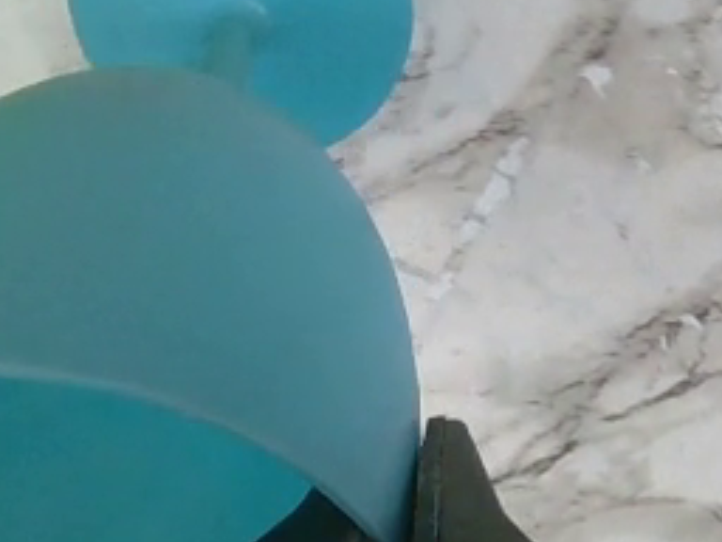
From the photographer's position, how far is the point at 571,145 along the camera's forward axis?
0.961 ft

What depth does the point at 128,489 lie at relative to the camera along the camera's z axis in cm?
15.9

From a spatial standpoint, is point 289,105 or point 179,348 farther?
point 289,105

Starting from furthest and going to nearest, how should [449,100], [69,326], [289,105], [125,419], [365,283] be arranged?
[449,100] > [289,105] > [125,419] > [365,283] > [69,326]

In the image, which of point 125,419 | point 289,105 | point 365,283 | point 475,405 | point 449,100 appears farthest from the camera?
point 475,405

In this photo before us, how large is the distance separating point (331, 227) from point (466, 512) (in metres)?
0.045

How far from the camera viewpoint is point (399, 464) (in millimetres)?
116

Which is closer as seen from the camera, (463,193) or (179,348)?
(179,348)

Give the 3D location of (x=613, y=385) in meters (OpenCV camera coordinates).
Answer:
(0.074, 0.034, 0.320)

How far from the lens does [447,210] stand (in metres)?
0.300

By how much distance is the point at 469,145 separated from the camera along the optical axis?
0.963 ft

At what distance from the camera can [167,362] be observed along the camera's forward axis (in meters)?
0.099

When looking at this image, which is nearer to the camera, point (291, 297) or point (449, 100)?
point (291, 297)

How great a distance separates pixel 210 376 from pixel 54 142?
0.128 ft

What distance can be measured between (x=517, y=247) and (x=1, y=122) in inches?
7.63

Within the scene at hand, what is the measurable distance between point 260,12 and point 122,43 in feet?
0.105

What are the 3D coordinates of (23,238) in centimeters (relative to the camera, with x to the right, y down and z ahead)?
(-3.2, -0.3, 10.8)

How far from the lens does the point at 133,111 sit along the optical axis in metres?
0.133

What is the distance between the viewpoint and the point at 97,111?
13.2cm

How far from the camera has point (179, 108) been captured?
0.137m

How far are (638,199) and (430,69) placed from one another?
67 mm

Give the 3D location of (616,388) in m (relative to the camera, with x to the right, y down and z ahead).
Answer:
(0.075, 0.034, 0.320)

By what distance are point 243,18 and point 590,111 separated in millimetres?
98
